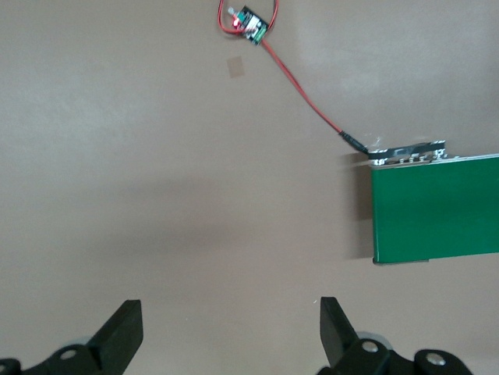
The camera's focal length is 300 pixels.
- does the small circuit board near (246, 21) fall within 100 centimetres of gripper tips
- yes
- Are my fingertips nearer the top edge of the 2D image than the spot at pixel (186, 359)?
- yes
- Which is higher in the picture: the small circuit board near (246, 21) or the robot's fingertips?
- the small circuit board near (246, 21)
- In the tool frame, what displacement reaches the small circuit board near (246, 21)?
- 0.2 centimetres to the right, 29.4 centimetres up, 32.1 centimetres forward
